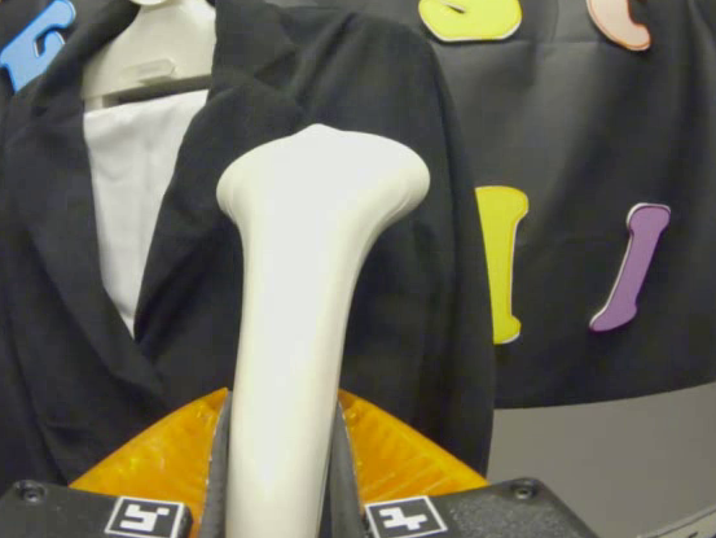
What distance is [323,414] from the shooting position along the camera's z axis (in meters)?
0.12

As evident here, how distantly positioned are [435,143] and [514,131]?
1.492 ft

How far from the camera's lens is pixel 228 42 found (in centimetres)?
22.1

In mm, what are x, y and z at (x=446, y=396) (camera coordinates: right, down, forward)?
(61, 98, 265)

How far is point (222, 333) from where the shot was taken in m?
0.25

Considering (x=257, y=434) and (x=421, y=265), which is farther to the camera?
(x=421, y=265)

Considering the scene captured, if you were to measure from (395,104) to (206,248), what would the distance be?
0.16m

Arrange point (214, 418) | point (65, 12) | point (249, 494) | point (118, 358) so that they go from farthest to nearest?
point (65, 12) > point (118, 358) > point (214, 418) > point (249, 494)

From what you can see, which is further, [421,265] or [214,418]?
[421,265]

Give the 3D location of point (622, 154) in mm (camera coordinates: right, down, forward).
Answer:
(500, -215, 625)

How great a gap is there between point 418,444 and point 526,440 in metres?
0.40

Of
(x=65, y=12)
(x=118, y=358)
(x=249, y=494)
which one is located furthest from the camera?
(x=65, y=12)

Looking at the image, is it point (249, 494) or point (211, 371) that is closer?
point (249, 494)

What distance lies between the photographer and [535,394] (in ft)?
2.46

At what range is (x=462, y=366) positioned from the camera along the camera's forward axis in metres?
0.26

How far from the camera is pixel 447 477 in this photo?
89mm

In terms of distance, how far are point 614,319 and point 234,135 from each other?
80.1 cm

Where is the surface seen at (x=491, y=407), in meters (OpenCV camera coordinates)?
(0.093, 0.108, 0.258)

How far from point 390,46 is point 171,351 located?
286 millimetres

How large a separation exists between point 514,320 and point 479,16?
0.61 m

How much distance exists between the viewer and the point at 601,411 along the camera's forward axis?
0.44m

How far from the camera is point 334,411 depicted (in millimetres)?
125

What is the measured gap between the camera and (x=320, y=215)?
0.14 meters
